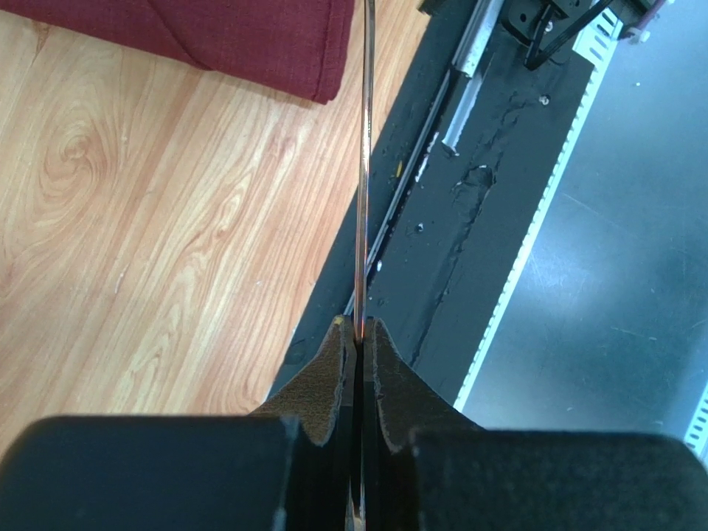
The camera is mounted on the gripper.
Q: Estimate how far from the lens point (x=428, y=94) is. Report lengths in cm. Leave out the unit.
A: 35.8
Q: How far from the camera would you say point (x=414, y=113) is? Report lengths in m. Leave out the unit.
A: 0.355
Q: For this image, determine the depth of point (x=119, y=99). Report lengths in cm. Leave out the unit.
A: 27.6
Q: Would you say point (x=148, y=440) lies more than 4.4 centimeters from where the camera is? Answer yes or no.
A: no
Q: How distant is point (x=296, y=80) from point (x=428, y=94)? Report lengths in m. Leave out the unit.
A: 0.114
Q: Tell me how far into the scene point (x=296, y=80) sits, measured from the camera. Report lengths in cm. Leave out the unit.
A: 28.9
